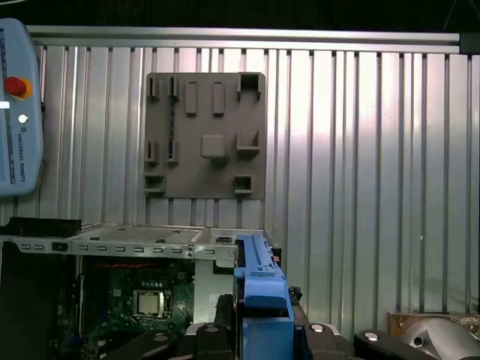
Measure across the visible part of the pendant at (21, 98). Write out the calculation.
Physical size ≈ 28.3 cm
Edges: (21, 22), (21, 195)
Apparent size = 195 − 22 = 173 px
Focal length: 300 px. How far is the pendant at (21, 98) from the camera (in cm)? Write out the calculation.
Depth = focal length × physical size / apparent size = 300 × 28.3 / 173 = 49.1 cm
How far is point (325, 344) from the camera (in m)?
0.102
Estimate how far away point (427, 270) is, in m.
0.503
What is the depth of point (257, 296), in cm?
12.2
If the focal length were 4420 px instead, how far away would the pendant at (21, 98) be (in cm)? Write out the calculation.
Depth = focal length × physical size / apparent size = 4420 × 28.3 / 173 = 723.0 cm
